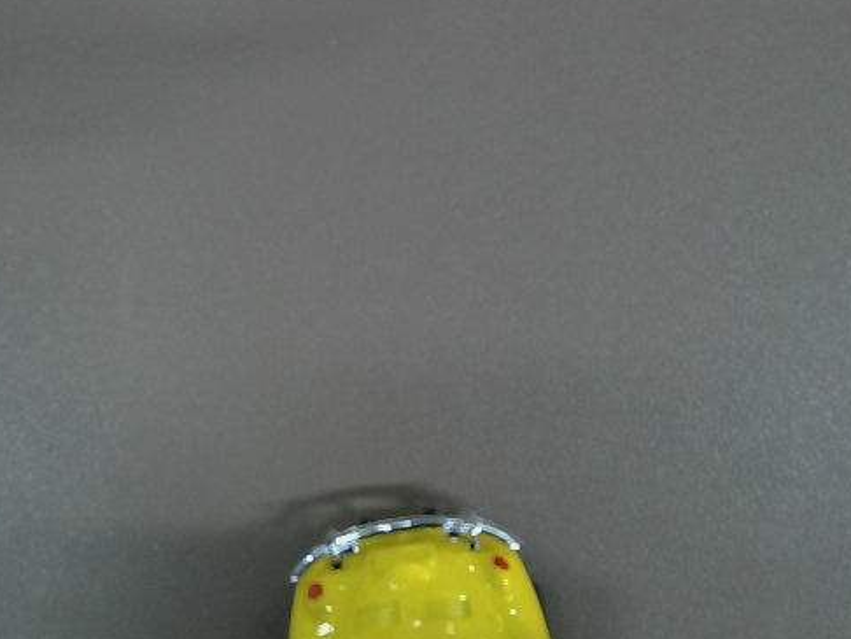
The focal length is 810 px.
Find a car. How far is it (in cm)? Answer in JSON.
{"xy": [421, 632], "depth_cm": 13.2}
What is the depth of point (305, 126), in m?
0.158
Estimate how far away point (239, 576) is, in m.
0.161
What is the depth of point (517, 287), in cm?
15.8
